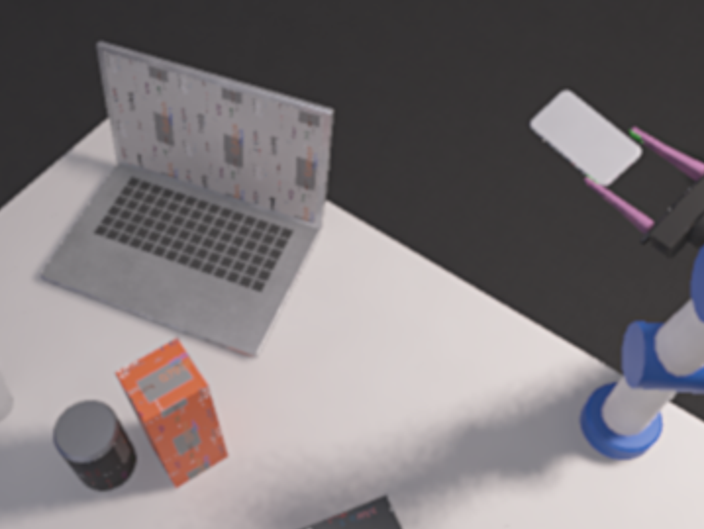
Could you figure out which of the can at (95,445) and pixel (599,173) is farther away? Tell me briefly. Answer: It's pixel (599,173).
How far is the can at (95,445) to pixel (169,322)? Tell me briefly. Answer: About 237 mm.
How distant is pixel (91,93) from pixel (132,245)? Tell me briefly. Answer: Estimated: 1308 mm.
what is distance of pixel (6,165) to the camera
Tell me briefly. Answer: 2147 mm.
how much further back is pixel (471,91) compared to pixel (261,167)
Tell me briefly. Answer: It's 1199 mm farther away.
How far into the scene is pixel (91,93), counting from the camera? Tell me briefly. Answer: Pixel (91,93) sits about 2298 mm away.
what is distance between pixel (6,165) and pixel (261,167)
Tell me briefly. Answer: I get 1295 mm.
